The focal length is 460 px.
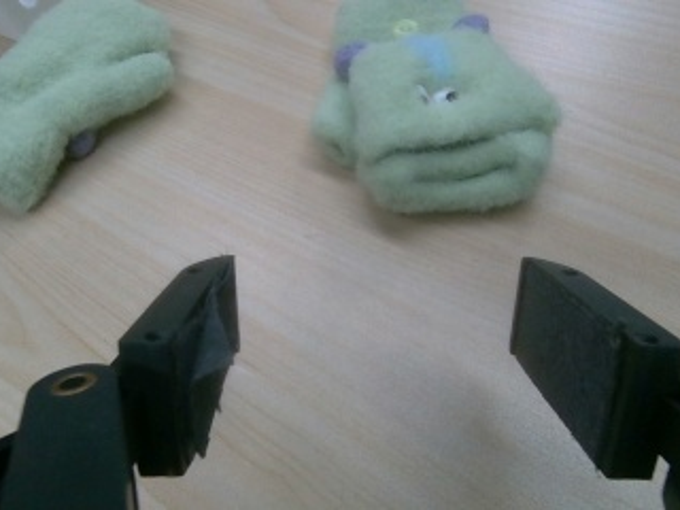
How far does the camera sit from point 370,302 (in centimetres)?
14.7

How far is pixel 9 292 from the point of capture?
0.540 ft

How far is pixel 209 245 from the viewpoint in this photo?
16.5 centimetres

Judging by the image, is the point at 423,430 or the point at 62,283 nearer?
the point at 423,430

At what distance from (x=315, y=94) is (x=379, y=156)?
6.8cm

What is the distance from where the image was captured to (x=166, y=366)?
6.5 centimetres

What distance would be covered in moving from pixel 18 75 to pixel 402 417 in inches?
7.78

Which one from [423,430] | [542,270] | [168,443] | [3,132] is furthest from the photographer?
[3,132]

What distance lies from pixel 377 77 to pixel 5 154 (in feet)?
0.465

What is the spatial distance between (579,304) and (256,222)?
0.117m

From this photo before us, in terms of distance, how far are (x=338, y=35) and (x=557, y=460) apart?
18.3 cm

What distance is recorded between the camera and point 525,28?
206mm

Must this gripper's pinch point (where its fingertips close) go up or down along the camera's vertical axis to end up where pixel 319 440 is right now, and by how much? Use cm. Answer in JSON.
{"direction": "down", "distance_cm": 4.5}

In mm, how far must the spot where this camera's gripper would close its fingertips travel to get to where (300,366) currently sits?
42

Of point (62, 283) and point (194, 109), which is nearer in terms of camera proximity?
point (62, 283)

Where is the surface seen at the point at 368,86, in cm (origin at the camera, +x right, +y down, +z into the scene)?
(1.0, -5.9, 16.1)

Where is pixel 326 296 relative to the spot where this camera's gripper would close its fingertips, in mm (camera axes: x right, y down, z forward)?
(-12, 7, 38)

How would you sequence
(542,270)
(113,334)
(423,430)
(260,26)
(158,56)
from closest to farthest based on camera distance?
(542,270), (423,430), (113,334), (158,56), (260,26)

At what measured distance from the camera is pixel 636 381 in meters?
0.066

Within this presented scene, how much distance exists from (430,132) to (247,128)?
0.275ft

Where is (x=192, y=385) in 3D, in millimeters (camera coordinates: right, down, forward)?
(-23, 20, 71)

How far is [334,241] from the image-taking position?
0.161 m

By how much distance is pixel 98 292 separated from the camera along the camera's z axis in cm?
16.1

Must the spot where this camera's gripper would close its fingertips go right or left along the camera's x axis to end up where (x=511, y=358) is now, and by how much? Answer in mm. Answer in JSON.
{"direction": "right", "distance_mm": 42}

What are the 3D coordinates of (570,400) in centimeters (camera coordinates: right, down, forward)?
(3.9, 2.5, 7.9)

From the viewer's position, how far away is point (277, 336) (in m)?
0.145

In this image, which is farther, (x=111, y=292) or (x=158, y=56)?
(x=158, y=56)
